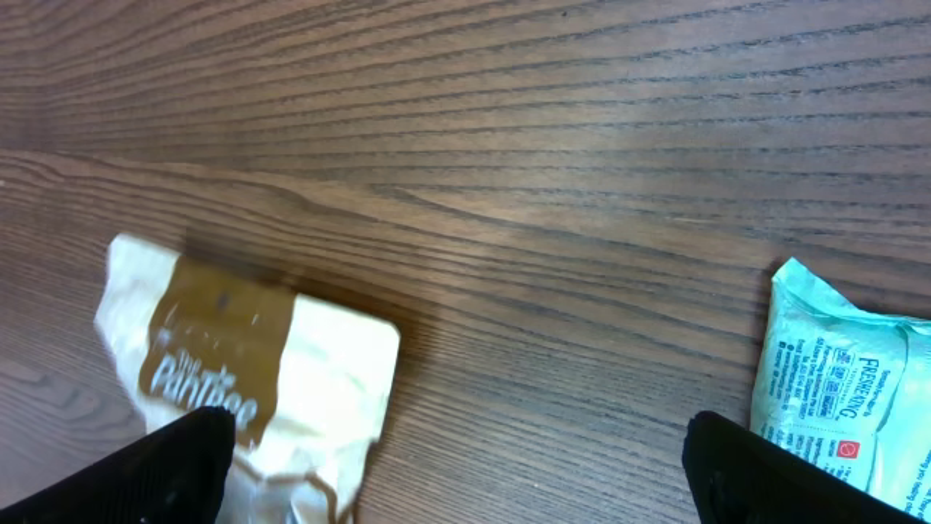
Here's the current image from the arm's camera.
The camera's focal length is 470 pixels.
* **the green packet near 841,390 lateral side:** Right
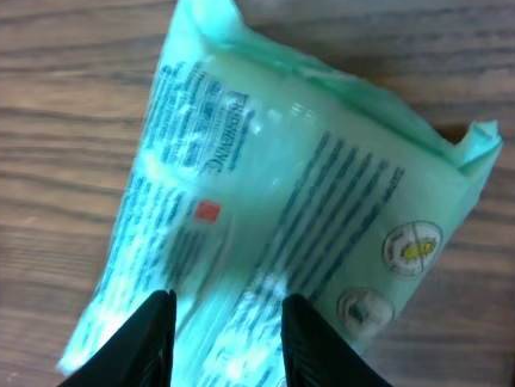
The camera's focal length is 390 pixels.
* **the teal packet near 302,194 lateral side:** Right
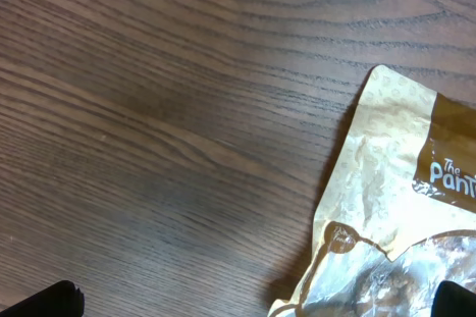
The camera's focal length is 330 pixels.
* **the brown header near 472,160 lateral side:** Right
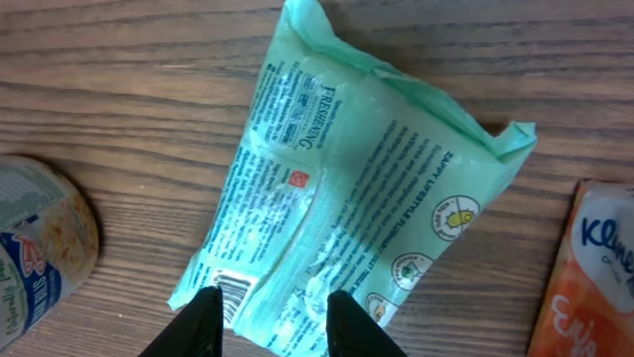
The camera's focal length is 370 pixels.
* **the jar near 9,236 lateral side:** Left
